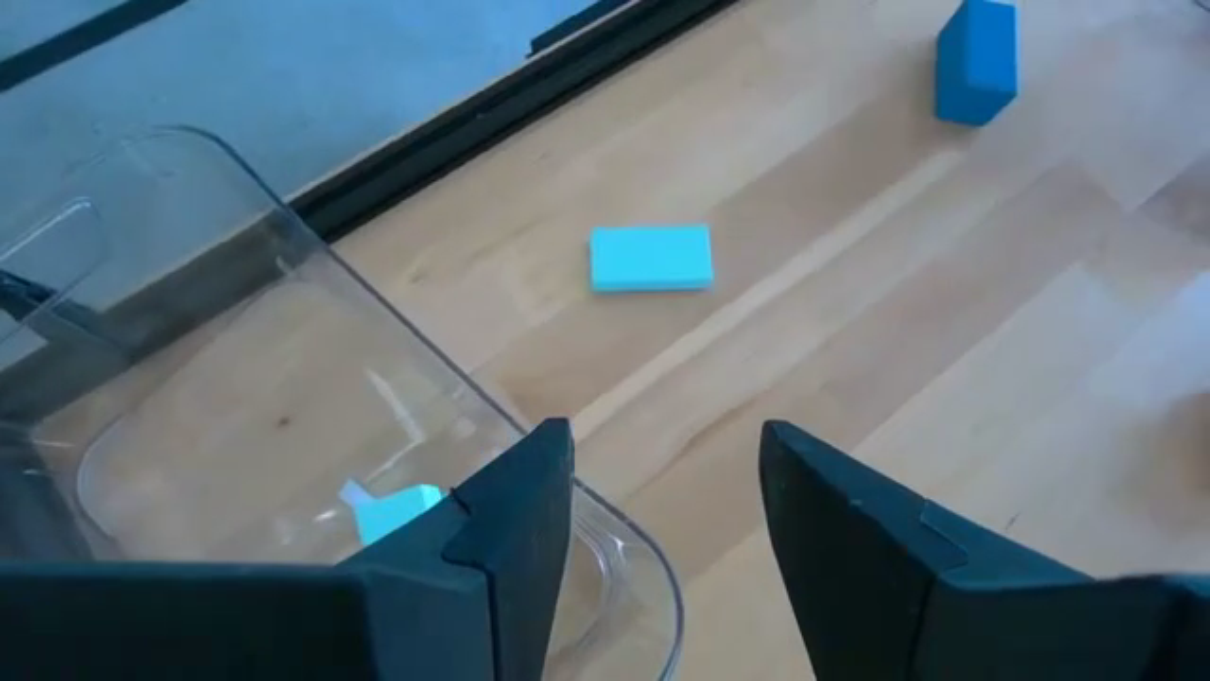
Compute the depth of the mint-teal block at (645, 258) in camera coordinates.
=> about 0.313 metres
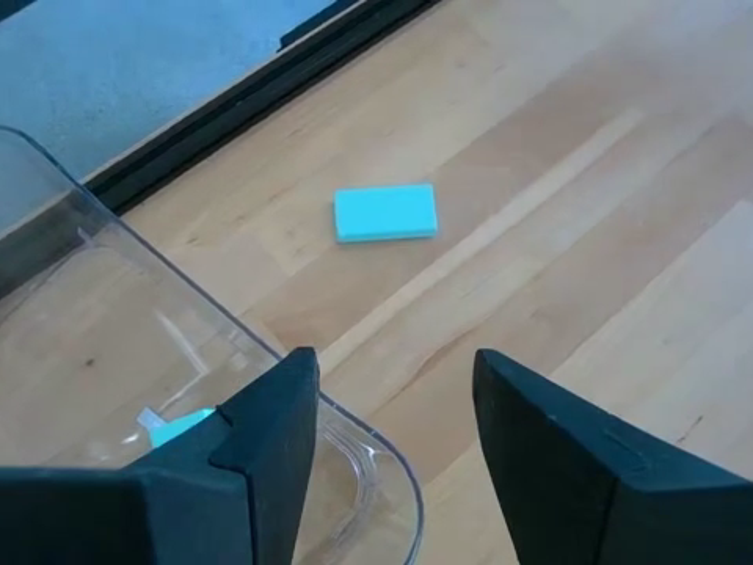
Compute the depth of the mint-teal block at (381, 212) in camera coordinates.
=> about 0.313 metres
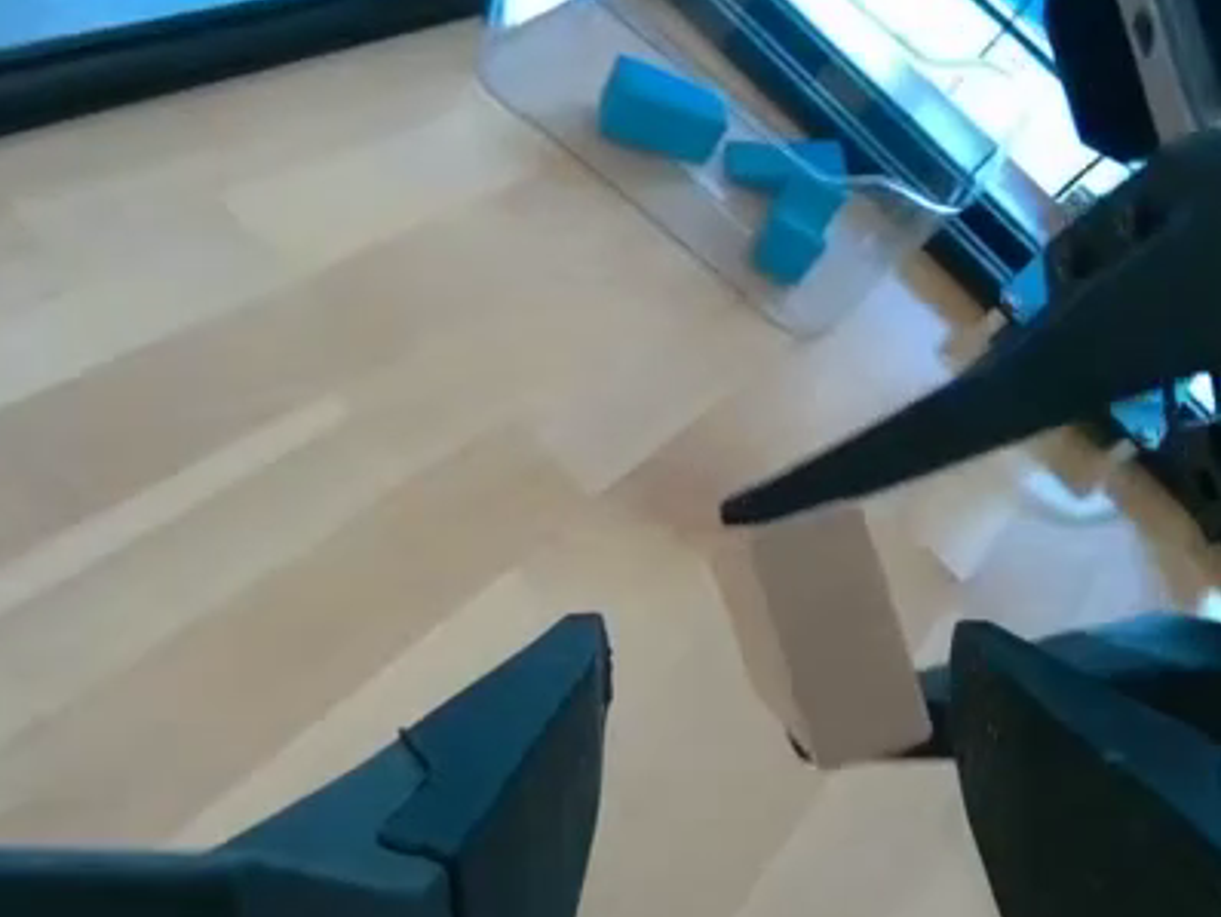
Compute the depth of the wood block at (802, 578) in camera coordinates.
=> about 0.129 metres
